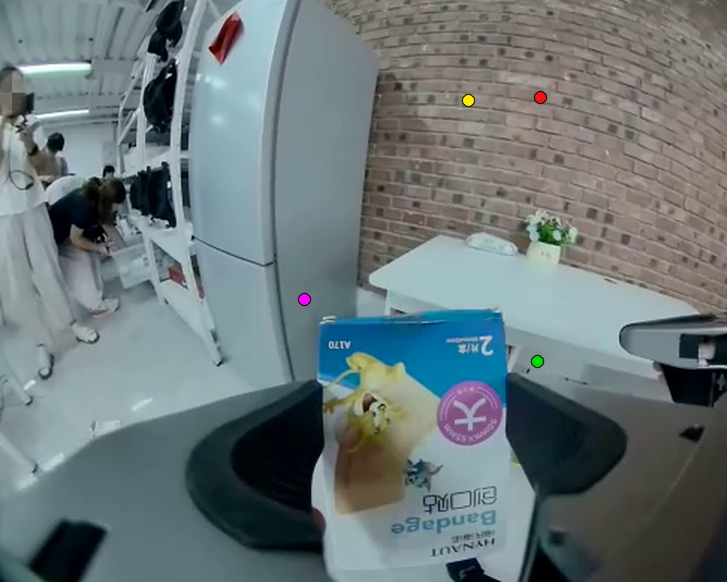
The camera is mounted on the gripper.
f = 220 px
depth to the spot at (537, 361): 0.74 meters.
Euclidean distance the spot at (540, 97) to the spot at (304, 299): 1.20 meters.
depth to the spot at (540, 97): 0.50 meters.
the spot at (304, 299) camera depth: 0.87 meters.
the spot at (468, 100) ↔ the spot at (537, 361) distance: 1.12 meters.
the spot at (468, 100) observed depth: 0.65 meters.
